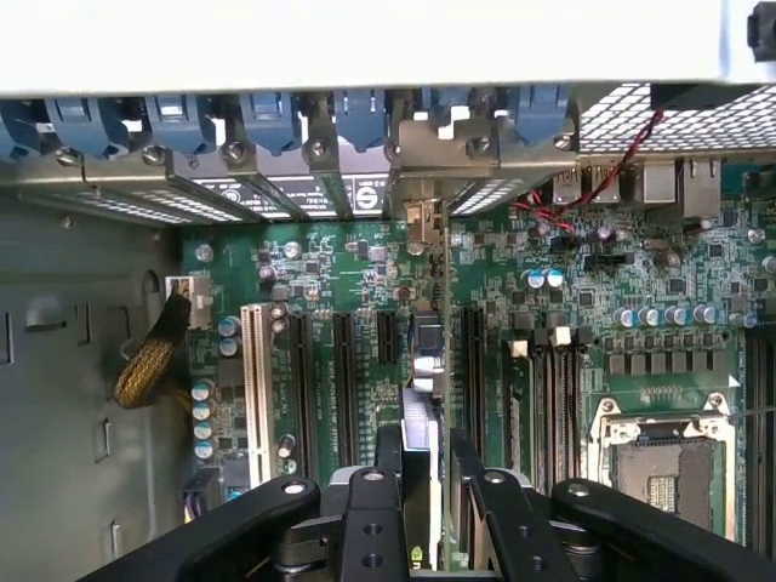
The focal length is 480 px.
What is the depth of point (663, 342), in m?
0.234
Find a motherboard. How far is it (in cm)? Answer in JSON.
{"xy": [588, 342], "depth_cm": 21.1}
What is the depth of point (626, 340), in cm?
23.3
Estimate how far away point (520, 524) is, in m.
0.085
